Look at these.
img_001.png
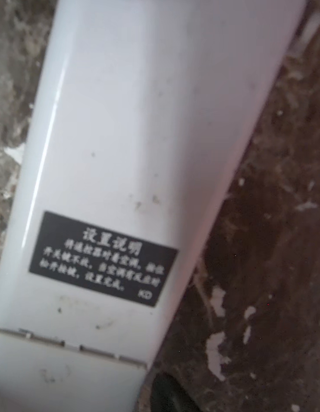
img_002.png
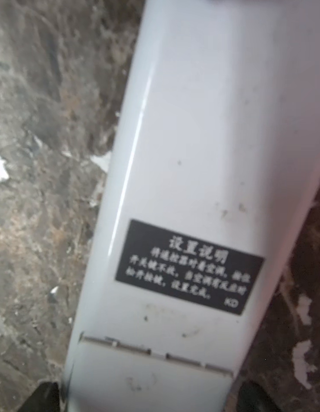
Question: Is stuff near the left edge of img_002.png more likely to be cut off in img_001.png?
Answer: yes

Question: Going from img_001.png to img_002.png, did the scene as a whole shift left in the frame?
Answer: no

